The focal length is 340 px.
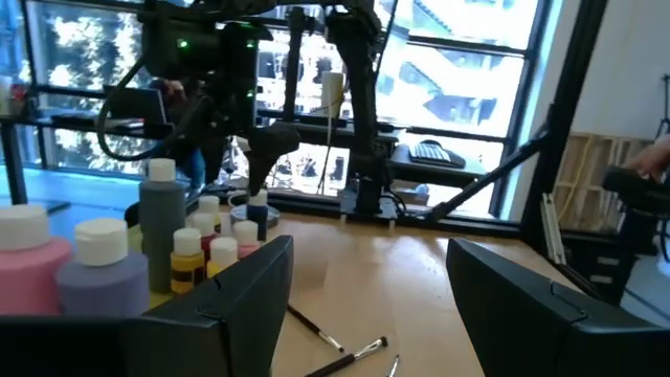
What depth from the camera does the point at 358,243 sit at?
2.098 feet

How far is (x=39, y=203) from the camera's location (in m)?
2.688

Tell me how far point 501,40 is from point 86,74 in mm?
3940

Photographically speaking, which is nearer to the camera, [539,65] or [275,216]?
[275,216]

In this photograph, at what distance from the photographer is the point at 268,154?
16.47 inches

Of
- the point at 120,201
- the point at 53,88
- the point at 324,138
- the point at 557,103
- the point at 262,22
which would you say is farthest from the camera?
the point at 53,88

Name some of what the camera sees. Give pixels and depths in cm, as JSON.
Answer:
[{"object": "grey bottle", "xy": [162, 226], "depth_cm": 39.4}]

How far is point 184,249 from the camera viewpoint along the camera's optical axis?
1.170 ft

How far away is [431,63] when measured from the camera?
10.836 ft

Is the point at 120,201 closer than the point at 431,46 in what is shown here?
Yes

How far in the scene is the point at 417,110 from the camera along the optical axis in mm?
3427

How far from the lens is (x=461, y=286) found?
9.6cm

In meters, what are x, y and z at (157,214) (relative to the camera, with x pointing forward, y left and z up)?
(0.389, 0.208, -0.026)

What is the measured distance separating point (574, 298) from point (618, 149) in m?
3.987

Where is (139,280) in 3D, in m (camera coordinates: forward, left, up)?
(0.219, 0.129, -0.058)

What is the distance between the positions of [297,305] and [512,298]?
388 mm

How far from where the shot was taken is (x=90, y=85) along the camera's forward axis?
124.87 inches

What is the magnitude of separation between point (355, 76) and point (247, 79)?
0.266 metres
